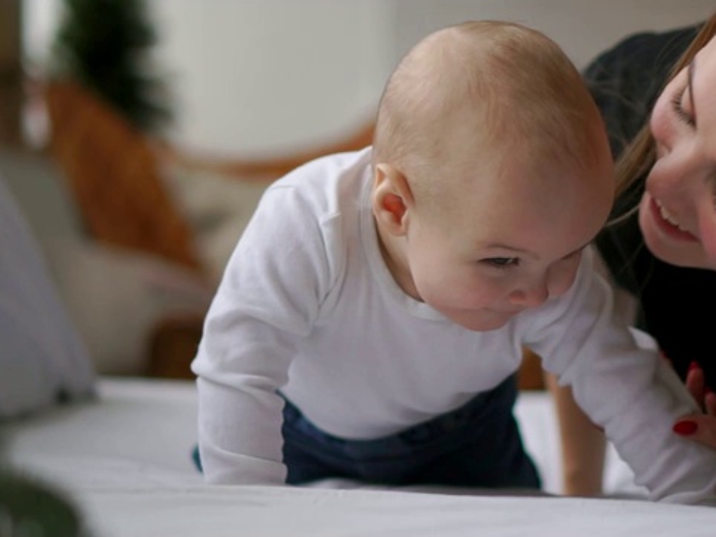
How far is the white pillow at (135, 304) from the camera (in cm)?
227.9
